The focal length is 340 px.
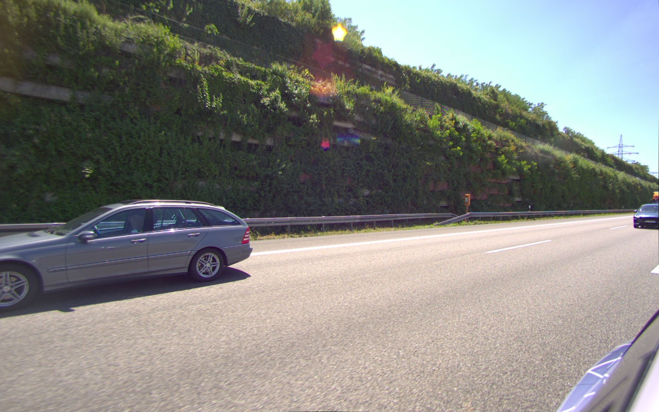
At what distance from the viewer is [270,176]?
17.1 meters

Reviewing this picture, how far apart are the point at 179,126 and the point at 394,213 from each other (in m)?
14.5

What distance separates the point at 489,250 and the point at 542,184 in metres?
37.9

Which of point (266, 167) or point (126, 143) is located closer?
point (126, 143)

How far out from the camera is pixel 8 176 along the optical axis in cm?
1084

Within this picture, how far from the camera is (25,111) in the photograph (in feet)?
37.5

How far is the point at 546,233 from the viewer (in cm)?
1653

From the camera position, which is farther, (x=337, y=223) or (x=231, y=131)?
(x=337, y=223)

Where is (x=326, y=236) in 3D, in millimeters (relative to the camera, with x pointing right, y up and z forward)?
(72, -1378, 14226)

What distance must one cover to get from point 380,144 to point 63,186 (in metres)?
18.3

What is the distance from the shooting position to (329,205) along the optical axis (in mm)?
19371

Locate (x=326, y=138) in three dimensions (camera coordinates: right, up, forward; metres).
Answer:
(0.11, 3.70, 20.74)

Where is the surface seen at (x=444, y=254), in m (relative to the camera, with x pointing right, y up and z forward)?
(3.36, -1.43, 9.53)

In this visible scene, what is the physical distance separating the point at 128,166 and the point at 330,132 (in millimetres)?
11325

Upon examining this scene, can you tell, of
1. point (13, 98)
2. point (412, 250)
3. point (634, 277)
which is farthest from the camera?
point (13, 98)

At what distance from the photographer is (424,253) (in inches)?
387

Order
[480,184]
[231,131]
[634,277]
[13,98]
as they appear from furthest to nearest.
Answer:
[480,184], [231,131], [13,98], [634,277]

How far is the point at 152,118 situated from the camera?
13.8 m

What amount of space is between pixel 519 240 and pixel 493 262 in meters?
6.33

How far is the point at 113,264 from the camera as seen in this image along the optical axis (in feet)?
17.2

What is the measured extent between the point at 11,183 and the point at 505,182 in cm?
3902

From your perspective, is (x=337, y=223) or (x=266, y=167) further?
(x=337, y=223)

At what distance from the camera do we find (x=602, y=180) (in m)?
66.4
